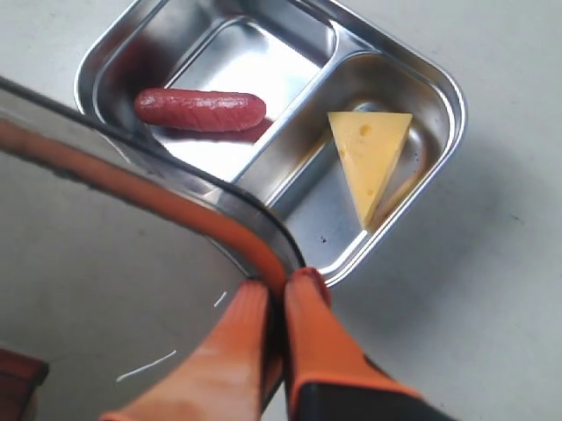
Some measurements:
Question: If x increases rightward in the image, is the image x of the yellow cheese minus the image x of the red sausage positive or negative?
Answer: positive

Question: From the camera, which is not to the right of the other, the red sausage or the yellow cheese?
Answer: the red sausage

